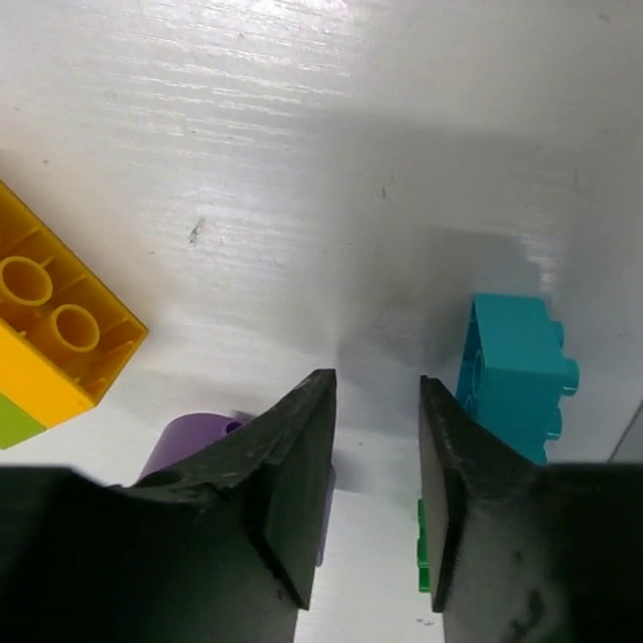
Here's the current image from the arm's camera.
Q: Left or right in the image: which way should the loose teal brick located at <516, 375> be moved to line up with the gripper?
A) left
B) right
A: A) left
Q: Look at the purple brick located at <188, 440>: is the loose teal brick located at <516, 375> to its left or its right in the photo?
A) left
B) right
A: B) right
